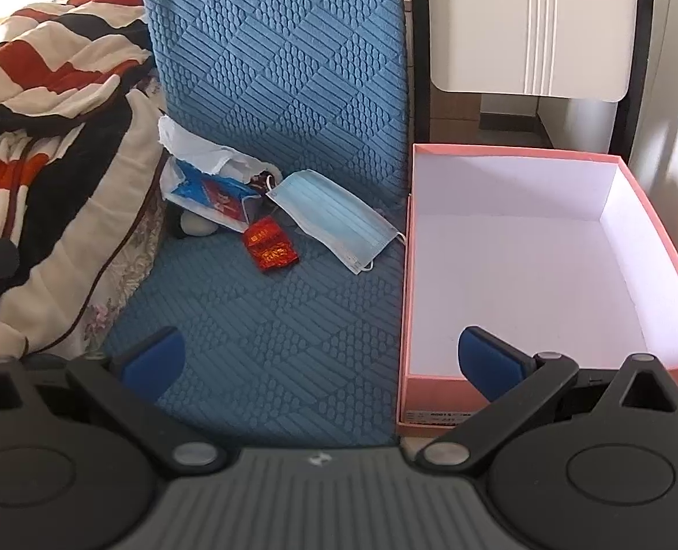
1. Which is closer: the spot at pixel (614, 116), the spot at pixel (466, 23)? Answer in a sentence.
I'd say the spot at pixel (466, 23).
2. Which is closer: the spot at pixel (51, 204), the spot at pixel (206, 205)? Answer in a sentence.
I'd say the spot at pixel (51, 204).
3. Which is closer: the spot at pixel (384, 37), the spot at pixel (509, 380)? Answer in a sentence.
I'd say the spot at pixel (509, 380).
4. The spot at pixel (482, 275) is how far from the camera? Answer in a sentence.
It's 526 mm away.
